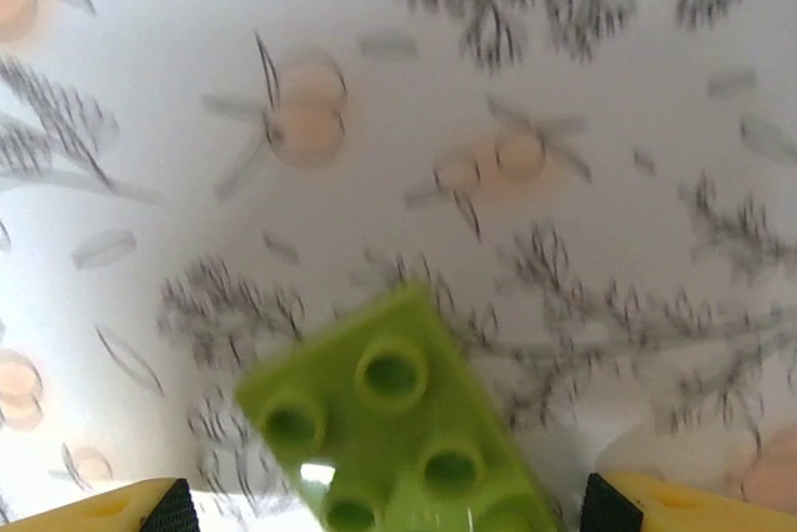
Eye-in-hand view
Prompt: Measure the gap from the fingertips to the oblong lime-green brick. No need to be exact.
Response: 1 centimetre.

